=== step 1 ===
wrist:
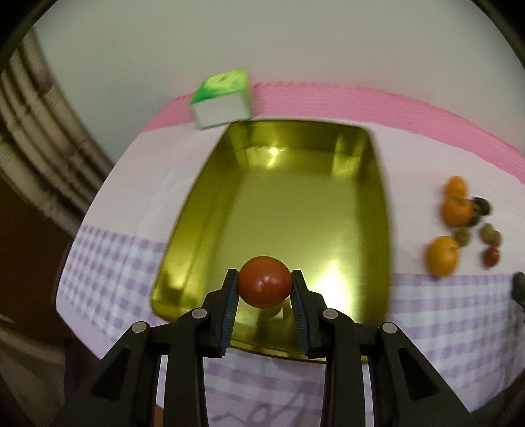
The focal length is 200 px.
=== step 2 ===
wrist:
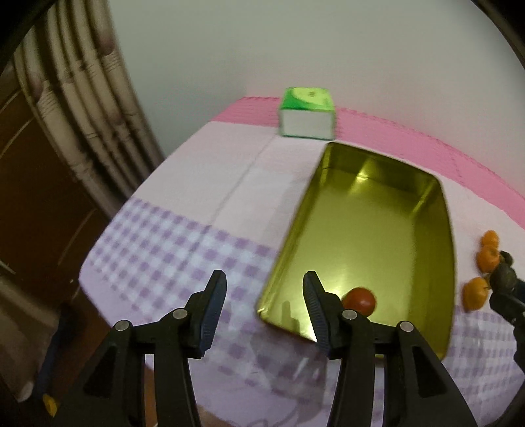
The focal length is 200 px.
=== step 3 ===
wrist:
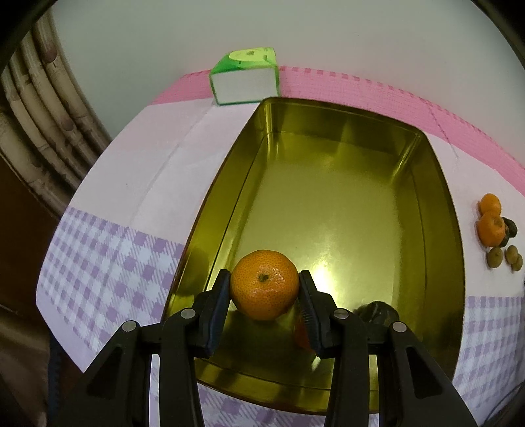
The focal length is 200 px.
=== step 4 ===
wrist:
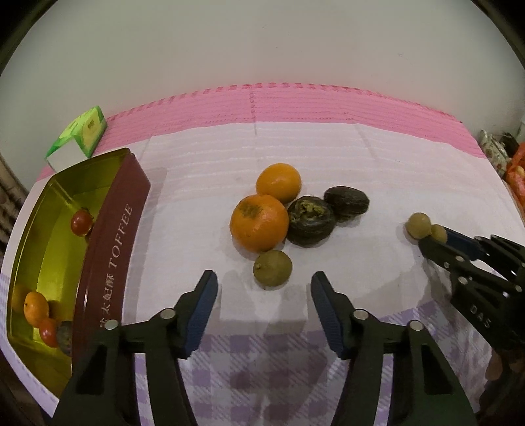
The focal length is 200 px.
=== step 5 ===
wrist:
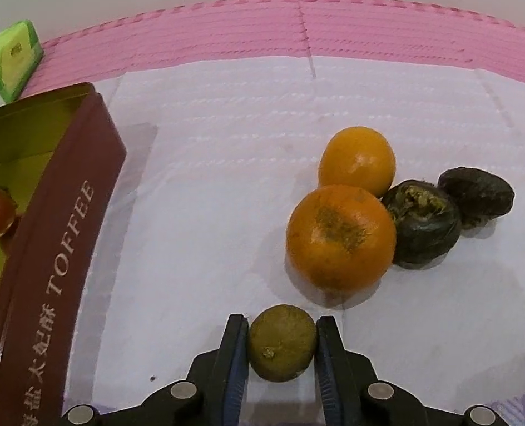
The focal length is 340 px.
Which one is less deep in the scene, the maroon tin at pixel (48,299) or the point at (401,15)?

The maroon tin at pixel (48,299)

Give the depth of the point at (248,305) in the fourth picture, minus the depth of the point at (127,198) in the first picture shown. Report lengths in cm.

-14.0 cm

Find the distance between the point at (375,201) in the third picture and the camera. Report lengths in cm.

16.7 cm

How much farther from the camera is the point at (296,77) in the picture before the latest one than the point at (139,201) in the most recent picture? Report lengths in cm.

14.6 cm

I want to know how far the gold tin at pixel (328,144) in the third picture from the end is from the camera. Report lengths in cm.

20.5 cm

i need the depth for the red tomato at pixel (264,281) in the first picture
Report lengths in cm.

10.1 cm

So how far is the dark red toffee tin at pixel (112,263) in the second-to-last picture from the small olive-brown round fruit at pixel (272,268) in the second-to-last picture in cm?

12.5 cm

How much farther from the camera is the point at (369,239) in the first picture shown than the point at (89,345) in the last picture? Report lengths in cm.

5.3 cm

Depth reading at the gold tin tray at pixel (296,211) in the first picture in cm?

21.2 cm

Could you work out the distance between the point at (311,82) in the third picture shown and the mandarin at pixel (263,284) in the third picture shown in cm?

35.7 cm

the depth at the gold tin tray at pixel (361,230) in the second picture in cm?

22.1 cm

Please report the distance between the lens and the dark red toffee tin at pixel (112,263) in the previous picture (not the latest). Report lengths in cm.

12.4 cm

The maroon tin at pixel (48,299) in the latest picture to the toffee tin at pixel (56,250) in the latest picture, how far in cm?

2.2 cm

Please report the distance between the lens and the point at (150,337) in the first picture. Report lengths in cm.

6.2 cm

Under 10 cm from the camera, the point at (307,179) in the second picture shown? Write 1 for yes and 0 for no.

0

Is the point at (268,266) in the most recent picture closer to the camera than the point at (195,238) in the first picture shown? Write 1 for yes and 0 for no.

1

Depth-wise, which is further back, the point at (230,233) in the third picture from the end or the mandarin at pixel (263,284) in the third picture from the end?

The point at (230,233) in the third picture from the end

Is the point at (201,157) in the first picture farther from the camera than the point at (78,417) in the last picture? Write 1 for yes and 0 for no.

1

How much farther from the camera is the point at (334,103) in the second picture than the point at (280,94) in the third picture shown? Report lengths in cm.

14.0 cm

